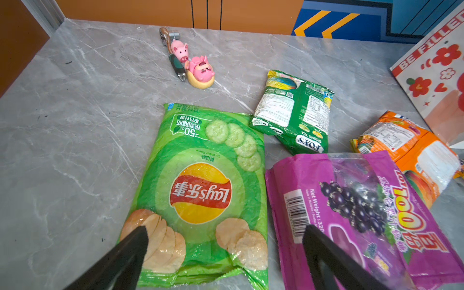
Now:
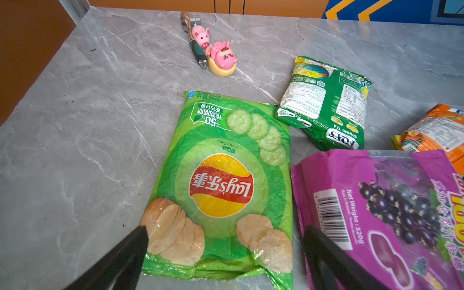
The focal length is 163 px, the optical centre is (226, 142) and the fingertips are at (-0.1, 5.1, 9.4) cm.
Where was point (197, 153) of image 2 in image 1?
[177, 163]
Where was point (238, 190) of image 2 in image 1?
[217, 196]
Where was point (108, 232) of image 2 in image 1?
[86, 248]
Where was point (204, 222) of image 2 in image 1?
[184, 229]
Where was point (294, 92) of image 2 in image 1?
[267, 103]
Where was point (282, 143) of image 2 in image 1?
[257, 150]
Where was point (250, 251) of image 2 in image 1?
[228, 253]
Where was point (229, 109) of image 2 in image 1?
[207, 120]
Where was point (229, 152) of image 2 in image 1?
[208, 160]
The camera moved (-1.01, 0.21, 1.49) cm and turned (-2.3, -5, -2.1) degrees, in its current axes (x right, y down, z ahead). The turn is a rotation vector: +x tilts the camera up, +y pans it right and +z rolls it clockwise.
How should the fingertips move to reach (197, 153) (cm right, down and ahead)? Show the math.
In image 1: (177, 163)
Lens distortion: small
Corrected for the turn = (177, 163) rotated by (2.3, 5, 2.1) degrees = (192, 154)
Disparity in x = 192 − 197 = -5 px, too small to triangulate
Depth by eye ≈ 21.1 cm
Right of the camera = (x − centre x) × depth / focal length = (197 − 226) × 21.1 / 163 = -3.8 cm
Down from the camera = (y − centre y) × depth / focal length = (153 − 142) × 21.1 / 163 = 1.4 cm
From the fingertips = (right, down, depth) − fingertips = (-3.8, 1.4, 21.1) − (-0.1, 5.1, 9.4) = (-3.7, -3.7, 11.7) cm
Between the fingers? no
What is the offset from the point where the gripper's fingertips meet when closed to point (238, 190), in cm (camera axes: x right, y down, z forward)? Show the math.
In image 1: (217, 196)
Lens distortion: small
Corrected for the turn = (217, 196) rotated by (2.3, 5, 2.1) degrees = (229, 189)
Disparity in x = 229 − 238 = -9 px, too small to triangulate
Depth by eye ≈ 20.3 cm
Right of the camera ≈ 1.6 cm
Down from the camera ≈ 5.7 cm
From the fingertips = (right, down, depth) − fingertips = (1.6, 5.7, 20.3) − (-0.1, 5.1, 9.4) = (1.7, 0.6, 10.9) cm
Between the fingers? no
